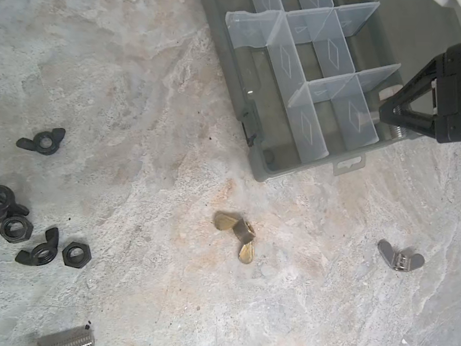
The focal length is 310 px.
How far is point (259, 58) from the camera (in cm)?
36.6
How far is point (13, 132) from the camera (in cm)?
28.7
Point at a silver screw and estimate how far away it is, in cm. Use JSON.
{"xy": [77, 344], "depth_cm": 26.8}
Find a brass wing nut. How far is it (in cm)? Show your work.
Position in the image: (226, 221)
Opposite edges: (223, 212), (253, 255)
Span in the image = √((253 − 223)² + (255 − 212)²) = 52 px
Actual span ≈ 5.2 cm
Distance from the camera = focal length × actual span ÷ span in the image = 310 × 5.2 ÷ 52 = 31.0 cm
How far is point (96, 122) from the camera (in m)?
0.31
